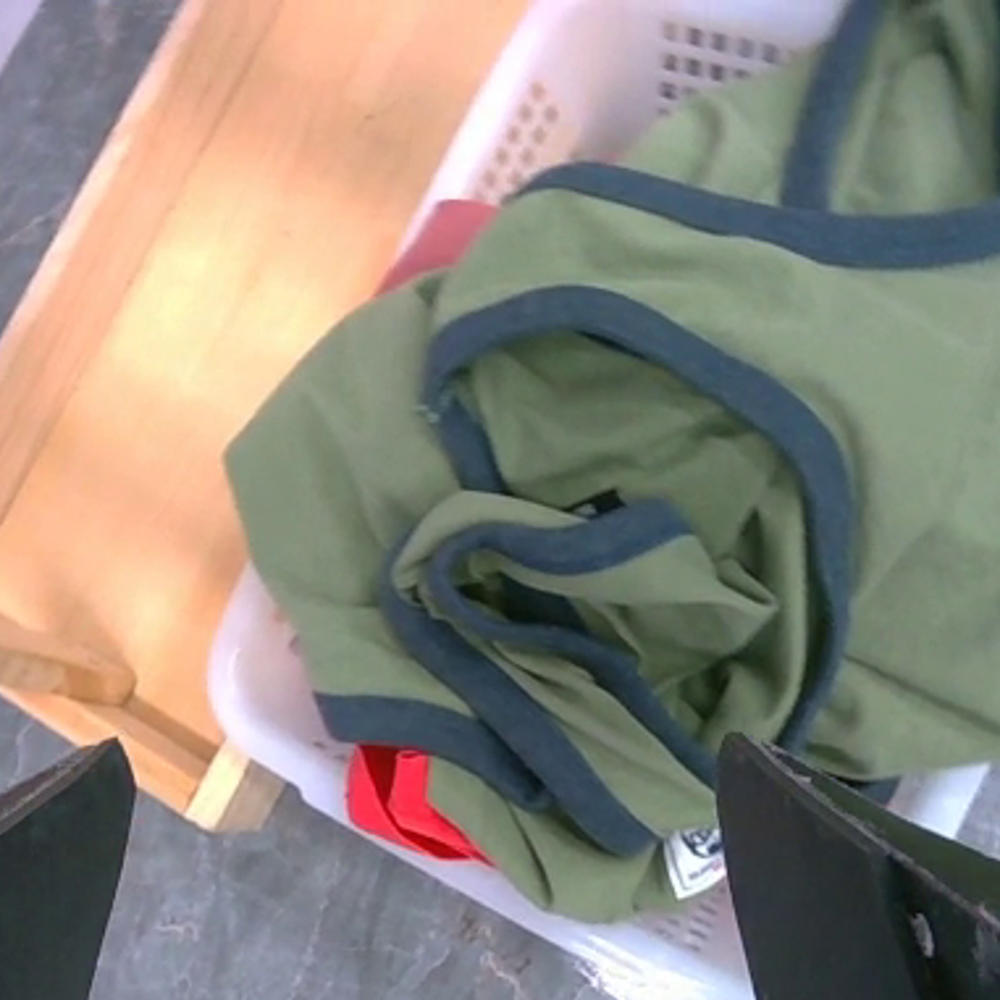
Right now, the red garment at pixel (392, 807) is 198 millimetres from the gripper tips.
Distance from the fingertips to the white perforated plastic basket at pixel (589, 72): 386 millimetres.
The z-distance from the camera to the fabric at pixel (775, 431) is 281 millimetres.
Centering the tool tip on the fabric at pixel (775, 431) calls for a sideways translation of 96 millimetres right.
